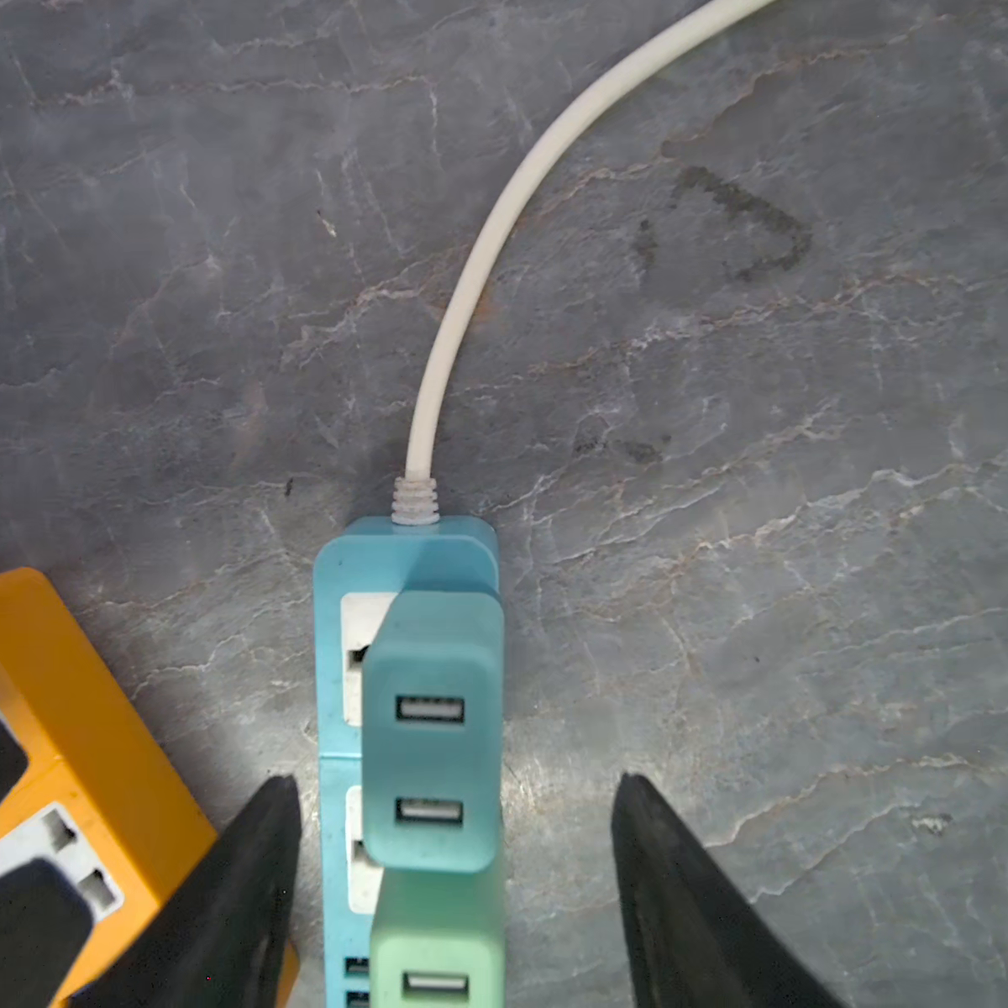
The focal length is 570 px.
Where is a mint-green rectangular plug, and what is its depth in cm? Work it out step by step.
Location: (438, 921)
Edges: (371, 931), (504, 931)
Span in the image = 504 − 371 = 133 px
Real span ≈ 2.5 cm
Depth = focal length × real span ÷ span in the image = 570 × 2.5 ÷ 133 = 10.7 cm
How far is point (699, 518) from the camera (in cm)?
17.1
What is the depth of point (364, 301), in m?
0.173
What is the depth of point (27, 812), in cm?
15.9
